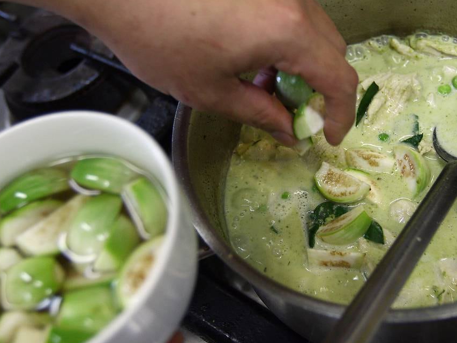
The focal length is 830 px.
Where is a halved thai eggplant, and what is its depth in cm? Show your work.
Pixel: (50, 229)
Edge pixels: (23, 252), (87, 195)
Span in pixels = sqrt((87 - 23)^2 + (252 - 195)^2) = 86 px
True span: about 3.8 cm
Depth = focal length * true span / span in pixels = 830 * 3.8 / 86 = 36.7 cm
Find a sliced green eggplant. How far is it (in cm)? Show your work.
Pixel: (137, 270)
Edge pixels: (118, 302), (160, 235)
Span in pixels = sqrt((160 - 118)^2 + (302 - 235)^2) = 79 px
True span: about 3.2 cm
Depth = focal length * true span / span in pixels = 830 * 3.2 / 79 = 33.6 cm
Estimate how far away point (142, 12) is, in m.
0.405
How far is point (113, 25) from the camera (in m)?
0.411
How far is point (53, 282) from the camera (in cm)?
35.2
